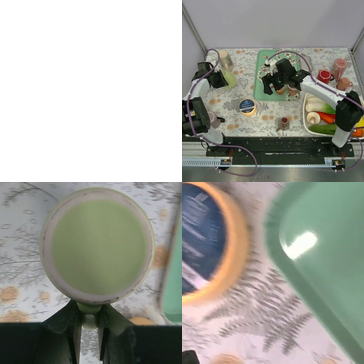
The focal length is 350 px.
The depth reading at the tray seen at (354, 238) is 11 inches.
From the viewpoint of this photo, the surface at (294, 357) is 12 inches away.
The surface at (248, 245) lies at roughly 12 inches from the camera.
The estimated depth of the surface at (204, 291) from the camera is 12 inches.
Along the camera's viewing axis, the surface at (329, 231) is 12 inches out.
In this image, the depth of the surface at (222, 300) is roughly 13 inches.
